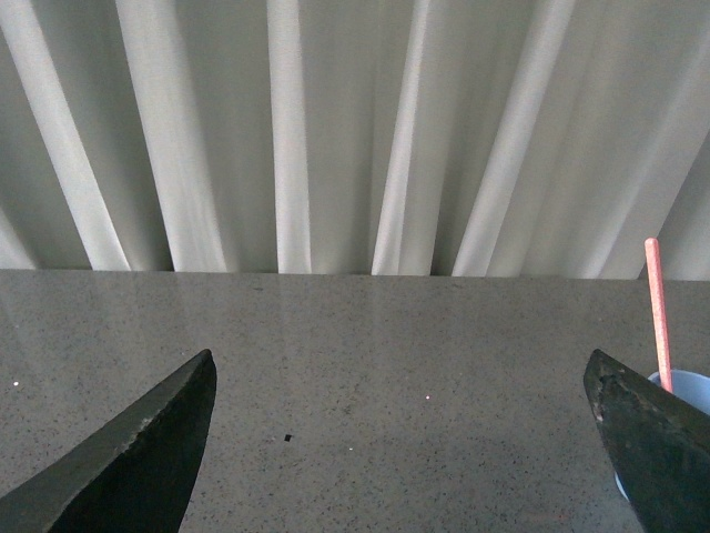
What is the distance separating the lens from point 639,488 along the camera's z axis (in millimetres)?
82

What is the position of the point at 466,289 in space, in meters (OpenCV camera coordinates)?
(0.156, 0.023, 0.617)

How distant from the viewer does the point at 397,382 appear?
46.2 centimetres

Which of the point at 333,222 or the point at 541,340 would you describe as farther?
the point at 333,222

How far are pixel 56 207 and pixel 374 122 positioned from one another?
456 millimetres

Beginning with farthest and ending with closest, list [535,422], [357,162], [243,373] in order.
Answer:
[357,162], [243,373], [535,422]

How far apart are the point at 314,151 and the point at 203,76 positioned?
0.481 ft

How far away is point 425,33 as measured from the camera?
43.6 centimetres

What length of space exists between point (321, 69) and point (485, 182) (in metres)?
0.24

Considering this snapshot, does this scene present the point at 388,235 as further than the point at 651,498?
Yes

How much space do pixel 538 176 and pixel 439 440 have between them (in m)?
0.35

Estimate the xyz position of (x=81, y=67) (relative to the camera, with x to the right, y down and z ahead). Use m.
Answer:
(-0.302, -0.228, 0.486)

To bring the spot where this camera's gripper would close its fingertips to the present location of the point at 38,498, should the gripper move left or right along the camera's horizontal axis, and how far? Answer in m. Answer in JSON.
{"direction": "left", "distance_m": 0.051}

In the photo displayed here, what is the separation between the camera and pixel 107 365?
0.48 meters

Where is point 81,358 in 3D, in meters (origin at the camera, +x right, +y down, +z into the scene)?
(-0.302, 0.094, 0.485)

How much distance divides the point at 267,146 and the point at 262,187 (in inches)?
2.34

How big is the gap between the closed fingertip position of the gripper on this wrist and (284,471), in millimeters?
316

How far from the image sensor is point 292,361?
19.16 inches

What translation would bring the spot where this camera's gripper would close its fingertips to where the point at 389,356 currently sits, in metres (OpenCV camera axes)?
(0.031, 0.073, 0.394)

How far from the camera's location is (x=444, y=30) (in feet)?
1.46

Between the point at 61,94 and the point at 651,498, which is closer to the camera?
the point at 651,498

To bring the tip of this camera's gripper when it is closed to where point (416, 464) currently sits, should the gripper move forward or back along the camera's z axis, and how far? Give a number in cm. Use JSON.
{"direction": "forward", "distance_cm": 27.8}

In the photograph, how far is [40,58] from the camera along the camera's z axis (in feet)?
1.51

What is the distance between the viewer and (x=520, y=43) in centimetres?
47.5

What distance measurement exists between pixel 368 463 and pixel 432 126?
36.2 cm

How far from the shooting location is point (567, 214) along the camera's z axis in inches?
24.05

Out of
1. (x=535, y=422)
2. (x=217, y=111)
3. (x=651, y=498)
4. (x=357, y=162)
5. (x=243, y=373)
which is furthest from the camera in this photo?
(x=357, y=162)
